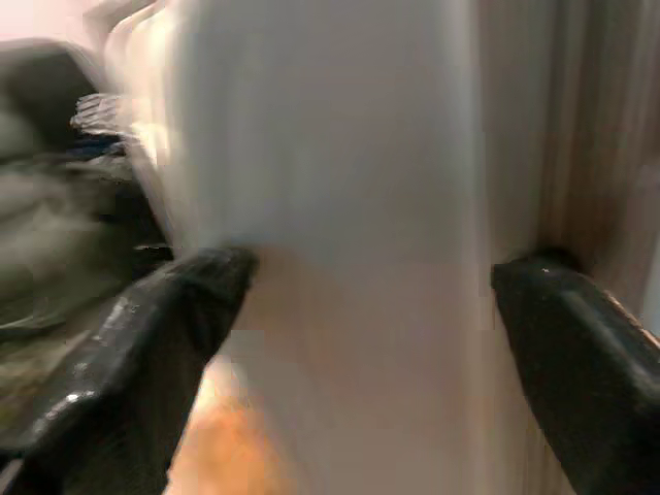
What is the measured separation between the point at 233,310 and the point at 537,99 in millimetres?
75

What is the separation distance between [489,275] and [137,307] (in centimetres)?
7.5

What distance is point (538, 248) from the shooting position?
92 millimetres

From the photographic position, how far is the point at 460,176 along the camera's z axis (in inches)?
3.51

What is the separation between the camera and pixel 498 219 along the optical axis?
9.1cm

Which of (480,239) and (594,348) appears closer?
(594,348)

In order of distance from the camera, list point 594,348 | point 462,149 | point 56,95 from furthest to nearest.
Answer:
point 56,95 → point 462,149 → point 594,348

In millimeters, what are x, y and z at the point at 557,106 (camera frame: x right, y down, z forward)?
(43, -26, 78)

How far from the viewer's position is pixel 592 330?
0.065 meters

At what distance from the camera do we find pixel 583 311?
68mm

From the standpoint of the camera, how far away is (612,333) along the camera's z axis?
6.3cm

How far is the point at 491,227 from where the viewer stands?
9.3 centimetres

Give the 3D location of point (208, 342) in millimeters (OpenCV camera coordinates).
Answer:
(-24, 20, 85)

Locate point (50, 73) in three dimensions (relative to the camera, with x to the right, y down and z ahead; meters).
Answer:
(-0.568, -0.346, 0.850)

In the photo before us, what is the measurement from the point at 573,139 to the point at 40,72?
3.432ft

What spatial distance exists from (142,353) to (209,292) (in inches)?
0.88

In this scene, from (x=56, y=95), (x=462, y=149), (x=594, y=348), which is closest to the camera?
(x=594, y=348)

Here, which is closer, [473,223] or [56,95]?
[473,223]

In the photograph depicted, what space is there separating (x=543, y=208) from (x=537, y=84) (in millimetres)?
26

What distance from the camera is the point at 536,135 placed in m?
0.081

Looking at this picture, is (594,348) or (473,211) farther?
(473,211)

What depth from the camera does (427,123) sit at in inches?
3.37
